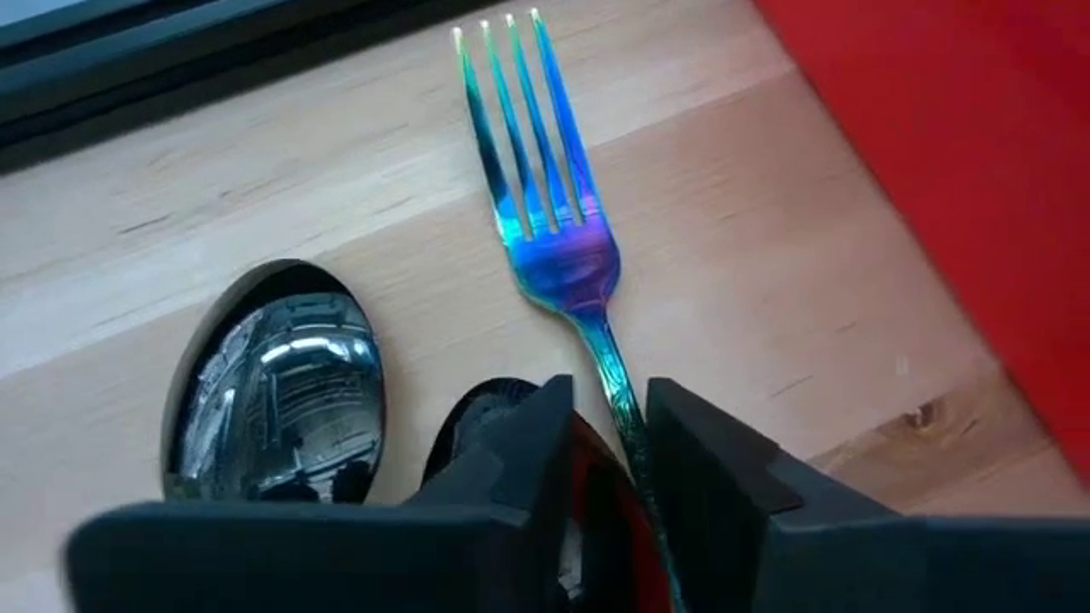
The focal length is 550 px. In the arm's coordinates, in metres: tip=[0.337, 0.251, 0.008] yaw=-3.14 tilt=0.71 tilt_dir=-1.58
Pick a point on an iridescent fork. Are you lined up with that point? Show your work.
Iridescent fork: at (544, 203)
Going straight down, the gripper lands at: (601, 407)
Error right in the image ≈ -0.012 m
Error up in the image ≈ 0.044 m
Image right, in the arm's axes = (cos(yaw), sin(yaw)) = (cos(-3.14), sin(-3.14)) = (-1.000, -0.002)
Image up, in the arm's axes = (-sin(yaw), cos(yaw)) = (0.002, -1.000)
Move = error right · image right + error up · image up = -0.012 · (-1.000, -0.002) + 0.044 · (0.002, -1.000) = (0.012, -0.044) m
New position = tip + move = (0.337, 0.251) + (0.012, -0.044) = (0.349, 0.207) m
Length of the move = √(0.012² + (-0.044)²) = 0.046 m
Lined up (within 0.02 m)? 0.046 ≥ 0.02, so no
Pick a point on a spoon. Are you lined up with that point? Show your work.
Spoon: at (280, 383)
Going straight down, the gripper lands at: (601, 407)
Error right in the image ≈ -0.062 m
Error up in the image ≈ 0.003 m
Image right, in the arm's axes = (cos(yaw), sin(yaw)) = (cos(-3.14), sin(-3.14)) = (-1.000, -0.002)
Image up, in the arm's axes = (-sin(yaw), cos(yaw)) = (0.002, -1.000)
Move = error right · image right + error up · image up = -0.062 · (-1.000, -0.002) + 0.003 · (0.002, -1.000) = (0.062, -0.003) m
New position = tip + move = (0.337, 0.251) + (0.062, -0.003) = (0.399, 0.248) m
Length of the move = √(0.062² + (-0.003)²) = 0.062 m
Lined up (within 0.02 m)? 0.062 ≥ 0.02, so no
